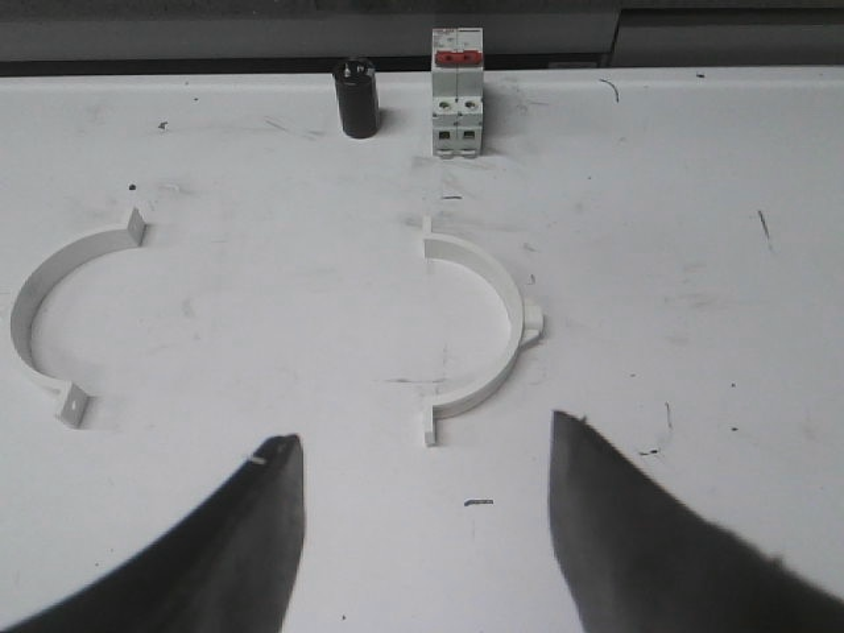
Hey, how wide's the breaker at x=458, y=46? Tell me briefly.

3.4 cm or so.

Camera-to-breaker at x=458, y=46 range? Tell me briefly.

It's about 44.1 cm away.

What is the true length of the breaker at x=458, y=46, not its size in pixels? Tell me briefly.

It's 8.5 cm long.

